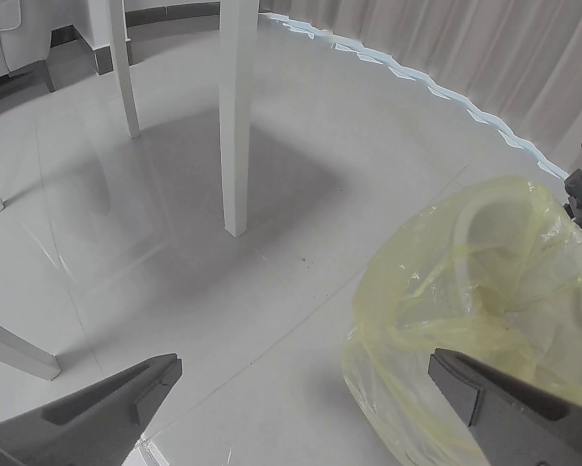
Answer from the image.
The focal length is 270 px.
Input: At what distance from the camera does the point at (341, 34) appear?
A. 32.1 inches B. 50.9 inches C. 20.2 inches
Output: B. 50.9 inches
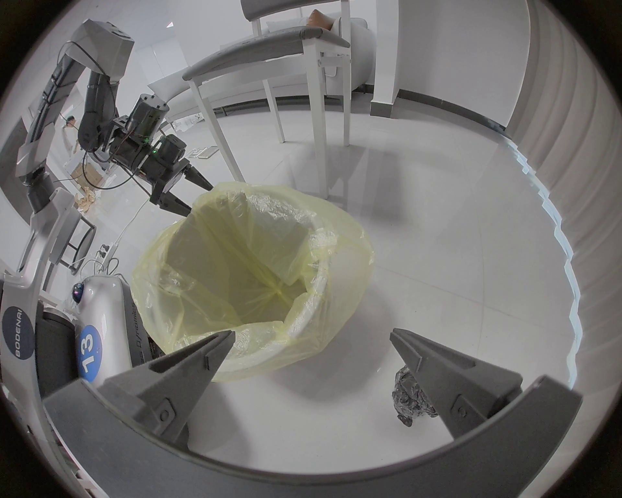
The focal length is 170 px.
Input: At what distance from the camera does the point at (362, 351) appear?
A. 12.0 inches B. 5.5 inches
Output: A. 12.0 inches
